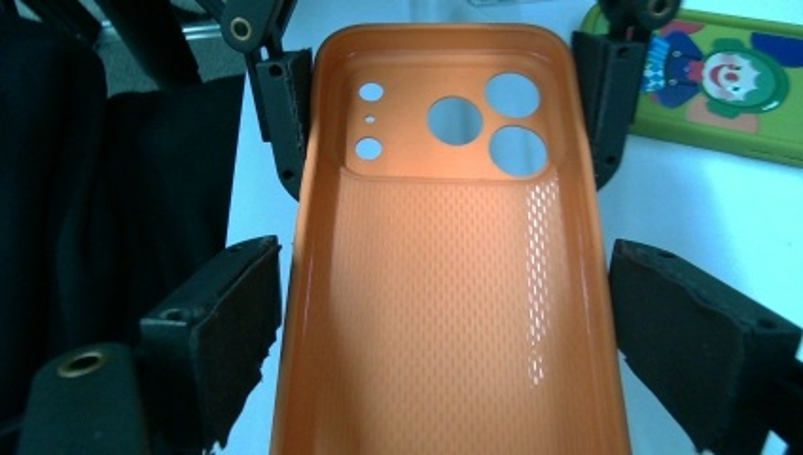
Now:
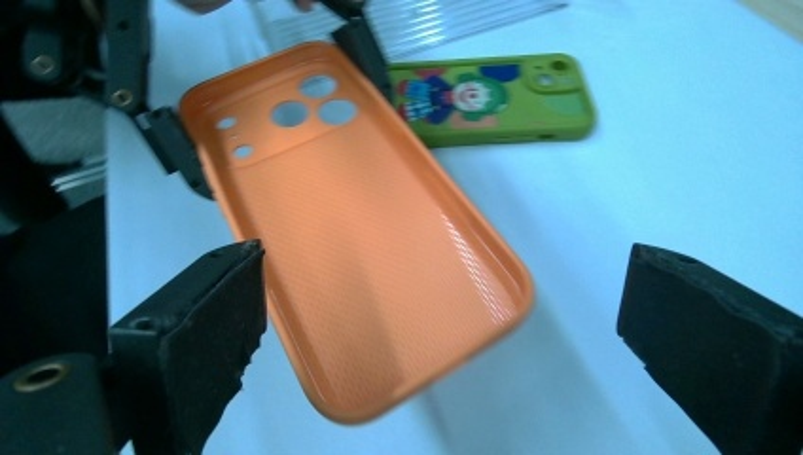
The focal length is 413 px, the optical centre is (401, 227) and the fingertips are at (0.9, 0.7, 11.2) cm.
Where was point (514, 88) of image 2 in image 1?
[795, 78]
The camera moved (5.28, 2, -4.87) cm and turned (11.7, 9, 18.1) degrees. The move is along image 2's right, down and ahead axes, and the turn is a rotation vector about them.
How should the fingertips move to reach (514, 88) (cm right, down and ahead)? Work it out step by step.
Match in image 1: (795, 78)
Lens distortion: small
Without the rotation = (795, 78) rotated by (-11.7, -9, -18.1) degrees = (626, 93)
Disparity in x = 626 - 514 = 112 px
Pixels from centre = 626 - 401 = 225 px
Depth = (focal length · move right - pixels from centre · move ahead) / disparity = (413 · 5.28 - 225 · (-4.87)) / 112 = (2180.64 - (-1095.75)) / 112 = 3276.39 / 112 = 29.3 cm
Right of the camera = (x - centre x) · depth / focal length = (514 - 401) · 29.3 / 413 = 8.0 cm
Down from the camera = (y - centre y) · depth / focal length = (88 - 227) · 29.3 / 413 = -9.9 cm
From the fingertips = (right, down, depth) - fingertips = (8.0, -9.9, 29.3) - (0.9, 0.7, 11.2) = (7.1, -10.6, 18.1) cm
Would closing now pinch that exact spot? no
